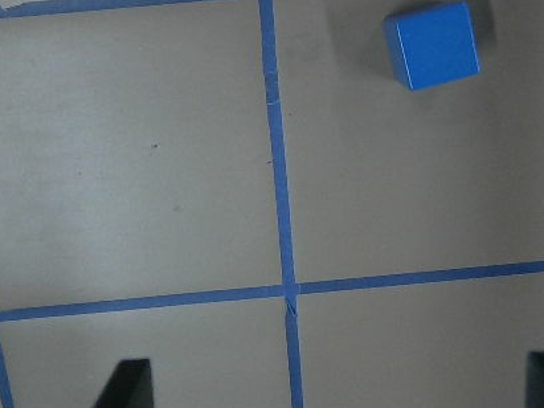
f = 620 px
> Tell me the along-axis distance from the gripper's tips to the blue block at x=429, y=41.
It's 10.3 inches.
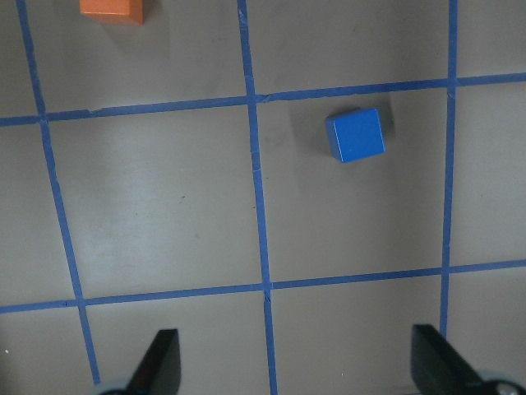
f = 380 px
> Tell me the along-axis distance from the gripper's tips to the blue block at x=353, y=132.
It's 10.3 inches.
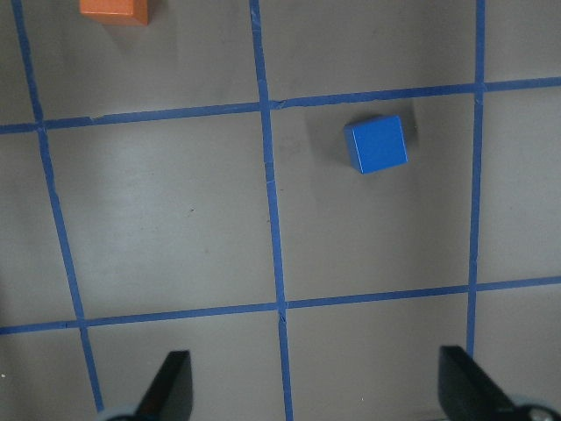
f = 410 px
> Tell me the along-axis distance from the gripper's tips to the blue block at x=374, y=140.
It's 10.2 inches.
